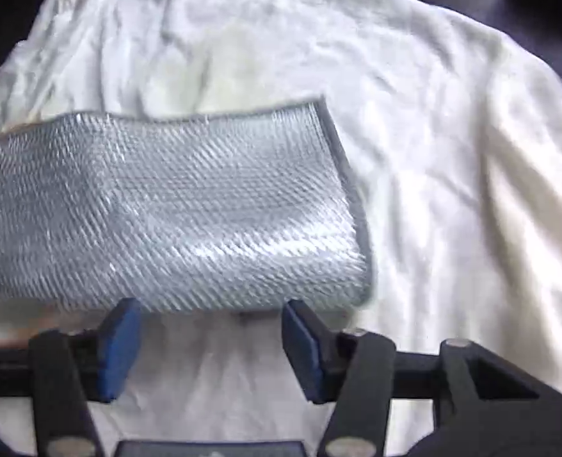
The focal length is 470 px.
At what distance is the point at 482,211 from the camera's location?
207 mm

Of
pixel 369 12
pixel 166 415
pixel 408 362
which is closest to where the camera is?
pixel 408 362

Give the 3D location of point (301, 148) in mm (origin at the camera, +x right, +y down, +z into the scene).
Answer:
(9, -35, 210)

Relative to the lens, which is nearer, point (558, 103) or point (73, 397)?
point (73, 397)

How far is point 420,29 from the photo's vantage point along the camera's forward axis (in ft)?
0.819

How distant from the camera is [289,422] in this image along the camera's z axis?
7.78 inches

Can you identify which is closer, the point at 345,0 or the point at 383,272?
the point at 383,272

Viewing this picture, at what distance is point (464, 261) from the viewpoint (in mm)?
199

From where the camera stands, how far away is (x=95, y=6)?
330 mm

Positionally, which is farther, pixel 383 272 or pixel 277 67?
pixel 277 67

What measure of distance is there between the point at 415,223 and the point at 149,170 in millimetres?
120

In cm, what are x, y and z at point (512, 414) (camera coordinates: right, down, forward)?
(3.6, 2.9, 6.4)

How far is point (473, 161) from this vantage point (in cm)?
21.9

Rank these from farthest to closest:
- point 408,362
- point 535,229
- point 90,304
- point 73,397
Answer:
point 535,229
point 90,304
point 408,362
point 73,397

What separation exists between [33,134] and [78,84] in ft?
0.416

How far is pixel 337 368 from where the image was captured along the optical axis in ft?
0.314

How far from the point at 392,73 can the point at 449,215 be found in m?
0.088

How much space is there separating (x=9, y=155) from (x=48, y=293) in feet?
0.259

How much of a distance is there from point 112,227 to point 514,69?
0.683ft

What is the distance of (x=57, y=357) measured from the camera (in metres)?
0.081

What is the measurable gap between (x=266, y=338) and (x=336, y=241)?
61 millimetres

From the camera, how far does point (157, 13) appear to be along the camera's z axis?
12.29 inches

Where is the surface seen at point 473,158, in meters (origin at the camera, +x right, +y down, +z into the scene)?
(0.095, -0.032, 0.219)
